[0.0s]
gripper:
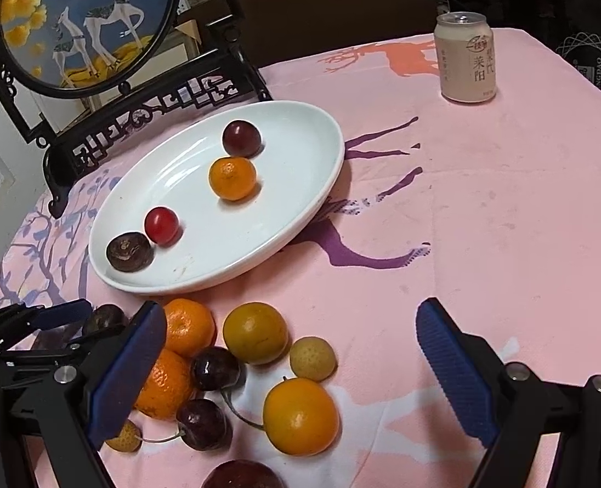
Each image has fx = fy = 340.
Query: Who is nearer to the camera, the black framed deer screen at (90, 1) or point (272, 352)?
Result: Point (272, 352).
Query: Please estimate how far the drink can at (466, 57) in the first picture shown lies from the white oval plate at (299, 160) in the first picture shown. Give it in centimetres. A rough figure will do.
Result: 20 cm.
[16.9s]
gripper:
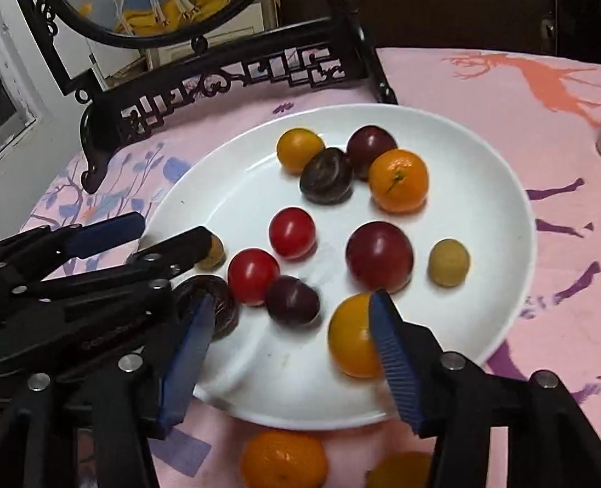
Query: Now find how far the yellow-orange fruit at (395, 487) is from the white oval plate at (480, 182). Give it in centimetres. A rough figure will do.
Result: 19 cm.
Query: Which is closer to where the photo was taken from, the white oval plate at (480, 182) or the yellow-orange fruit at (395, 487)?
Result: The yellow-orange fruit.
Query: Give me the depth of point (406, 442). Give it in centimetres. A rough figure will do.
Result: 14 cm.
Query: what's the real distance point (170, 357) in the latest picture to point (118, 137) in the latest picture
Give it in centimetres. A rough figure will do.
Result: 43 cm.
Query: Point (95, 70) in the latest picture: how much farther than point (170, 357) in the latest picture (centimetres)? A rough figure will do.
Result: 96 cm.
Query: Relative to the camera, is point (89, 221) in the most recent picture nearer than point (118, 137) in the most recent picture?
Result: Yes.
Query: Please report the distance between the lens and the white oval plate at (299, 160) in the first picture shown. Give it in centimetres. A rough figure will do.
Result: 31 cm.
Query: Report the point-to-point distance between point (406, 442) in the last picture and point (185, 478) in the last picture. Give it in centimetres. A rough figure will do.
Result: 12 cm.
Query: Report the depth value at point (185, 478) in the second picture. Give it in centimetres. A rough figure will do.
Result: 14 cm.
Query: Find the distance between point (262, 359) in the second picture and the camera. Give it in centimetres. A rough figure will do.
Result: 18 cm.
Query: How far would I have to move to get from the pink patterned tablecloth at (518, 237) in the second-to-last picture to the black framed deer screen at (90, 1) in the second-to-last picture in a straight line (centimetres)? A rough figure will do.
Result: 55 cm.
